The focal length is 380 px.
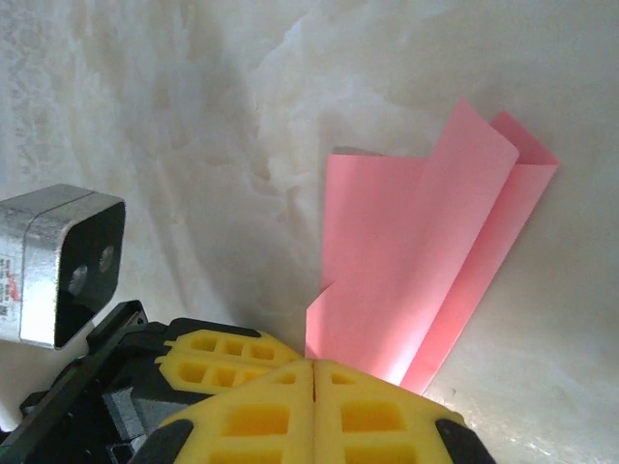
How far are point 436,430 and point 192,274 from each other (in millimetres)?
183

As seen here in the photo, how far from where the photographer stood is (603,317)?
0.093m

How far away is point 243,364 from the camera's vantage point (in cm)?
14.6

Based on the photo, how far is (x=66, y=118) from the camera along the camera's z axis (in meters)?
0.342

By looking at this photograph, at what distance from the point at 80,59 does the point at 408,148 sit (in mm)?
303

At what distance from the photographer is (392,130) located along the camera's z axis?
126mm

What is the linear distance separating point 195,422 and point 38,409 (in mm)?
96

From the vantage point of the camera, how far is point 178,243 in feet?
0.748

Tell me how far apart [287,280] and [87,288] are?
7.7 centimetres

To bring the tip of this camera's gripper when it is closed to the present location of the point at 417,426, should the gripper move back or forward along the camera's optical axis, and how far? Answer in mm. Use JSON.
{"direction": "back", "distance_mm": 32}

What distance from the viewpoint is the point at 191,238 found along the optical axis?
0.715 feet

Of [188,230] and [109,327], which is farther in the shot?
[188,230]

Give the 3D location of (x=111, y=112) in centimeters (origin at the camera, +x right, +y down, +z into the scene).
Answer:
(-14.3, -8.9, 27.2)

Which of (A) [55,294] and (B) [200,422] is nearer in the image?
(B) [200,422]

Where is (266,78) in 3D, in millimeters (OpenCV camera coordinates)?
(-18, -67, 162)

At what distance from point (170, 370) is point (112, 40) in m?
0.237

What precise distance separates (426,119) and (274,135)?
0.069 m

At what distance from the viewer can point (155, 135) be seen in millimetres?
233

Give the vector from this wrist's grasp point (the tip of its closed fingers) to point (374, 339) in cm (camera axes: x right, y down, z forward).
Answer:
(2.3, 0.3, 4.6)

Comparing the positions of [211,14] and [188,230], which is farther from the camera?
[188,230]

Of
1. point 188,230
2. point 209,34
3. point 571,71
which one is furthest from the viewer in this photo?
point 188,230

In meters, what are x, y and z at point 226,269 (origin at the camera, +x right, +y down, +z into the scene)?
(-0.043, 0.017, 0.198)

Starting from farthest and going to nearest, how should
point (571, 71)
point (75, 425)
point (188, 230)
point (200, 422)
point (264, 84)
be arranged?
point (188, 230)
point (264, 84)
point (75, 425)
point (571, 71)
point (200, 422)

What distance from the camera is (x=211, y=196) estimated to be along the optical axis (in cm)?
20.0

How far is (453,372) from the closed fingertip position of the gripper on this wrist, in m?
0.053

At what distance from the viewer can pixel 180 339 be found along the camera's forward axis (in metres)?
0.154

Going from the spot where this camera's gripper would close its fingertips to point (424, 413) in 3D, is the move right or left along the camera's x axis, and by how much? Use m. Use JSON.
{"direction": "right", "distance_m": 0.019}
